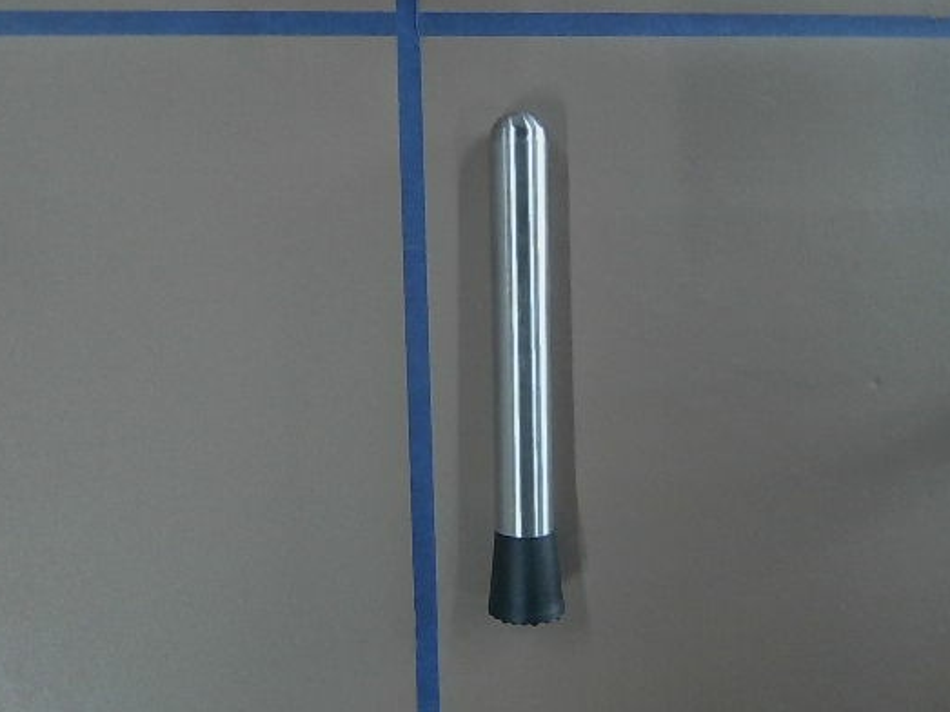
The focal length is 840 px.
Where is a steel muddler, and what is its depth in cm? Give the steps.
Location: (522, 400)
Edge pixels: (526, 113), (526, 623)
Span in the image = 623 - 113 = 510 px
Actual span ~ 20.8 cm
Depth = focal length * actual span / span in the image = 840 * 20.8 / 510 = 34.3 cm
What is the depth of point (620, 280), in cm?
36.7
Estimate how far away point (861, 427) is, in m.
0.382
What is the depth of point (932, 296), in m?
0.382
